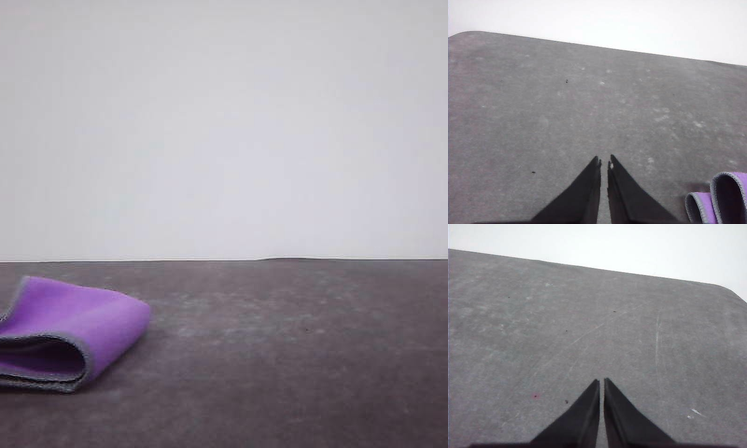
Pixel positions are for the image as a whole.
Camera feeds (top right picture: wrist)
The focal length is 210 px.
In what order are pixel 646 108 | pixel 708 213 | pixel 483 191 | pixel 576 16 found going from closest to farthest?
pixel 708 213 < pixel 483 191 < pixel 646 108 < pixel 576 16

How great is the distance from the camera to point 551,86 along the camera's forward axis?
436mm

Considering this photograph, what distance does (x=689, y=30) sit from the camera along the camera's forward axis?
2.237 feet

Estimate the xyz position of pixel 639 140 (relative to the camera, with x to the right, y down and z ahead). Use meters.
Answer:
(0.065, 0.045, 0.328)

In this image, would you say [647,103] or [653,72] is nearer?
[647,103]

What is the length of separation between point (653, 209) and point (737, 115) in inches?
17.84

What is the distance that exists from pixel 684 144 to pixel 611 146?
0.392 feet

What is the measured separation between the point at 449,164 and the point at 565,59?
0.390 meters

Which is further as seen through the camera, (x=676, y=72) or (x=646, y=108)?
(x=676, y=72)

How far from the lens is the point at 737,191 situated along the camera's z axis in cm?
22.4

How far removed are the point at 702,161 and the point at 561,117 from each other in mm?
225

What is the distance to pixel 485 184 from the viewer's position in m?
0.233

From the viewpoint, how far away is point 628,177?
98 mm

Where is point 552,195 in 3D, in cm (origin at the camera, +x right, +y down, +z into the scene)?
(-4.8, 8.9, 23.1)

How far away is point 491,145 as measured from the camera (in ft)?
0.925

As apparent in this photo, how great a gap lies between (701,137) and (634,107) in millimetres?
128

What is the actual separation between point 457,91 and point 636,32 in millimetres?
530

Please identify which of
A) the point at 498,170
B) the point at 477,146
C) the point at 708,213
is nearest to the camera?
the point at 708,213

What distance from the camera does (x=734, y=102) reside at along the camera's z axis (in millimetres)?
485

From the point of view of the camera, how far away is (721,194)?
223 mm

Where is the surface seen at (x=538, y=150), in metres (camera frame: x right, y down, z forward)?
(-0.077, 0.051, 0.285)

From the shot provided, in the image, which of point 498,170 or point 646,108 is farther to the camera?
point 646,108

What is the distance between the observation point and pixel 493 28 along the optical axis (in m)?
0.684
